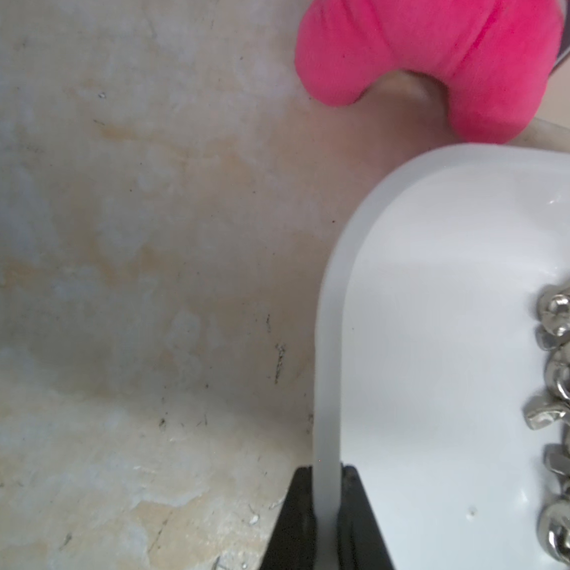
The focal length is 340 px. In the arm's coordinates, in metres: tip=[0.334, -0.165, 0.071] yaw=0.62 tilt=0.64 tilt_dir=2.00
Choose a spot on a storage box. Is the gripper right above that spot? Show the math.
Storage box: pixel (437, 280)
Where the gripper would land: (316, 432)
Gap right in the image: about 0.056 m
Gap up in the image: about 0.065 m
Image right, in the arm's axes = (cos(yaw), sin(yaw)) = (cos(0.62), sin(0.62)) = (0.814, 0.581)
Image up, in the arm's axes = (-sin(yaw), cos(yaw)) = (-0.581, 0.814)
Move = gap right * image right + gap up * image up = 0.056 * (0.814, 0.581) + 0.065 * (-0.581, 0.814) = (0.008, 0.085) m
New position = tip + move = (0.334, -0.165) + (0.008, 0.085) = (0.342, -0.080) m
Length of the move = sqrt(0.008^2 + 0.085^2) = 0.085 m
Lined up (within 0.02 m)? 0.085 >= 0.02, so no
